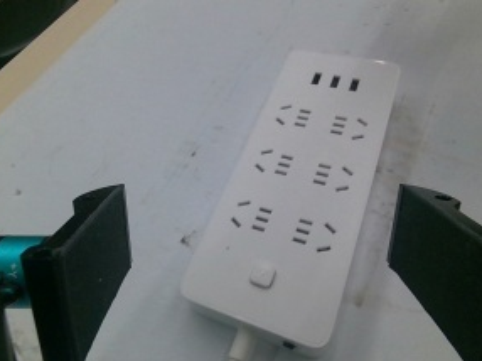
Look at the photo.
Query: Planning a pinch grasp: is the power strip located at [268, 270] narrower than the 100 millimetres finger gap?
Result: Yes
